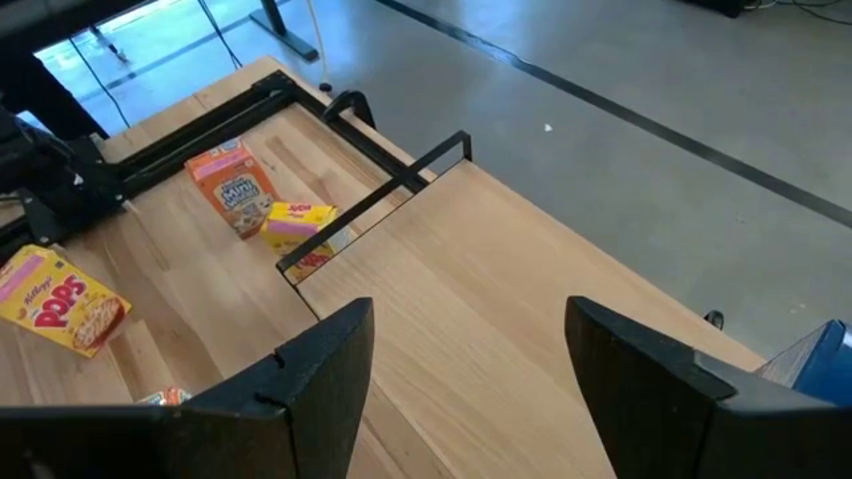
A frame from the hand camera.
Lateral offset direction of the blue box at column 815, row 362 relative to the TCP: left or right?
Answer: Right
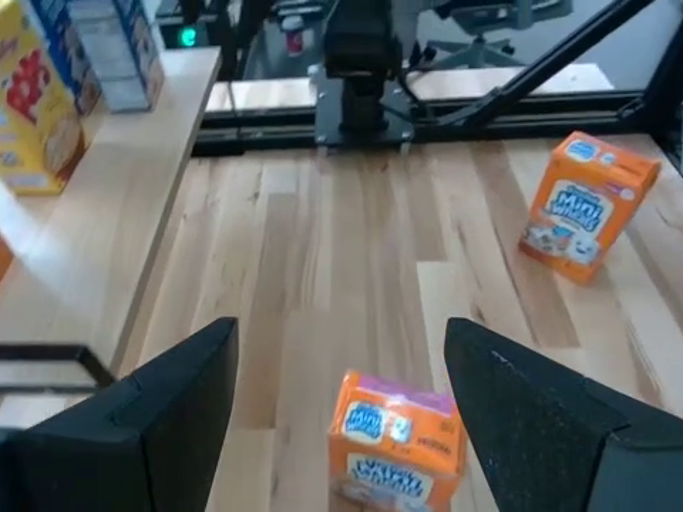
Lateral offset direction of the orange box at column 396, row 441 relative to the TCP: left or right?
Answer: Right
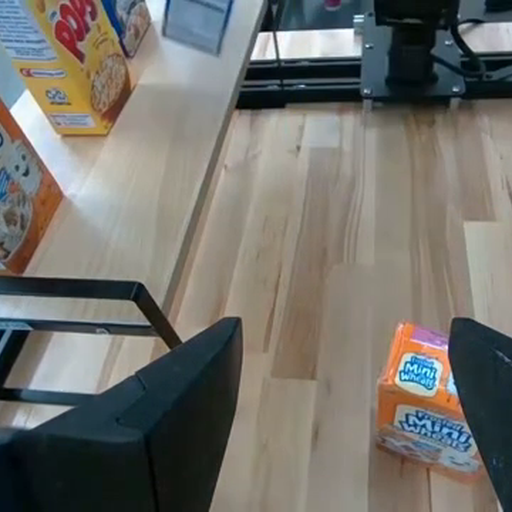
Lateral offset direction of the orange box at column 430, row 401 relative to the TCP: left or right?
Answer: Right
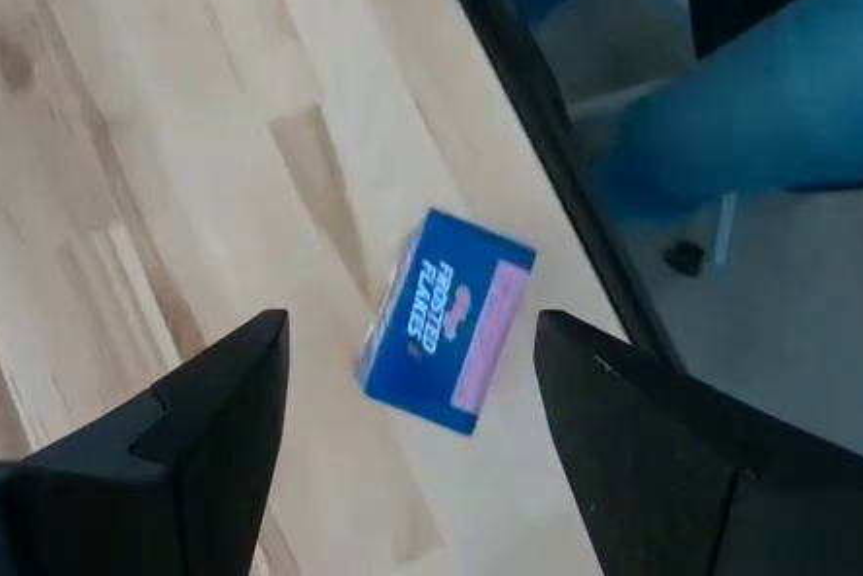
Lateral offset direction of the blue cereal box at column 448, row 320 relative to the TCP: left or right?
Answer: Right
